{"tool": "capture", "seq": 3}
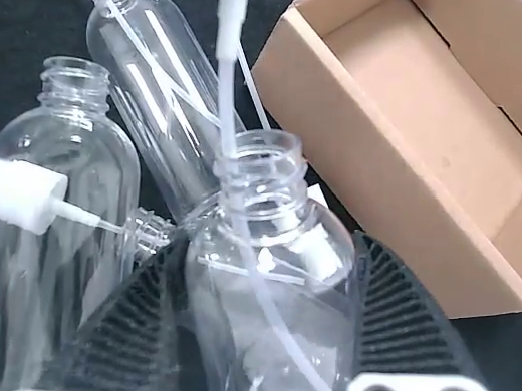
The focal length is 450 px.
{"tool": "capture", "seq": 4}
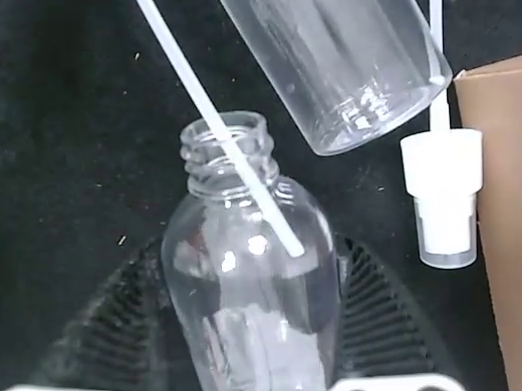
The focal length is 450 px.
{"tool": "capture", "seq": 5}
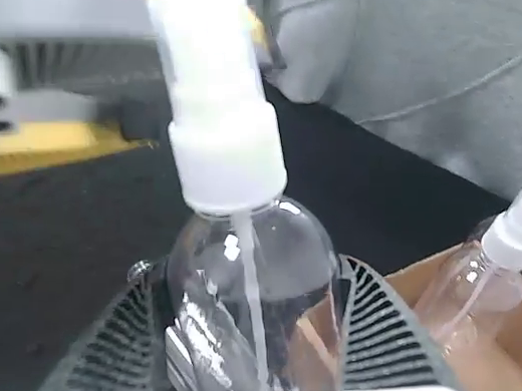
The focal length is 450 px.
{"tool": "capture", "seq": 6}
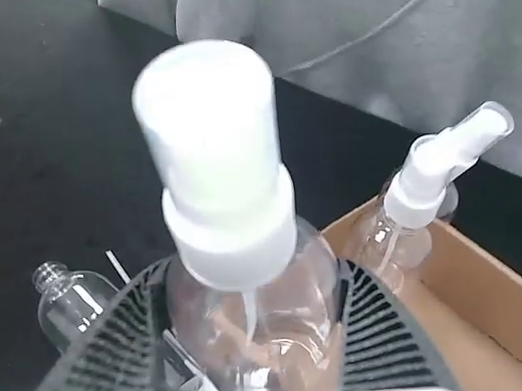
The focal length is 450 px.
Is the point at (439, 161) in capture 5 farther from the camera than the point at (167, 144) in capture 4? yes
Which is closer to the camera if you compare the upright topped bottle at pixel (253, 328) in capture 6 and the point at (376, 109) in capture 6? the upright topped bottle at pixel (253, 328) in capture 6
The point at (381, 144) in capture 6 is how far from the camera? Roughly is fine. about 38 cm
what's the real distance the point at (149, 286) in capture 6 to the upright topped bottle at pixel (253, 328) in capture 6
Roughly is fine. about 3 cm
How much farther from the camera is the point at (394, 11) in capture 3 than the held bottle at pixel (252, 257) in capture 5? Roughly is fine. 19 cm
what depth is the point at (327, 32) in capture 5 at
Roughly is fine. about 42 cm
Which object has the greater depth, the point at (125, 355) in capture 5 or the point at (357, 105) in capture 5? the point at (357, 105) in capture 5
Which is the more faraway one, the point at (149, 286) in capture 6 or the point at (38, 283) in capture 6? the point at (38, 283) in capture 6
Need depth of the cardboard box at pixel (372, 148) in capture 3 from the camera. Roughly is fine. about 19 cm
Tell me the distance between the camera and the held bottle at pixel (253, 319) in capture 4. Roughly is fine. about 11 cm
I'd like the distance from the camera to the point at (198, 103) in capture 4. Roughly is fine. about 14 cm
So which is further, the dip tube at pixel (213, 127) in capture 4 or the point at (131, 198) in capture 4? the point at (131, 198) in capture 4
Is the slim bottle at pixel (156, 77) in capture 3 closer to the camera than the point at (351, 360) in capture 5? no
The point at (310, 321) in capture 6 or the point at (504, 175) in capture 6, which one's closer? the point at (310, 321) in capture 6
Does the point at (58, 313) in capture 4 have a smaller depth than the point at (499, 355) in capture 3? yes
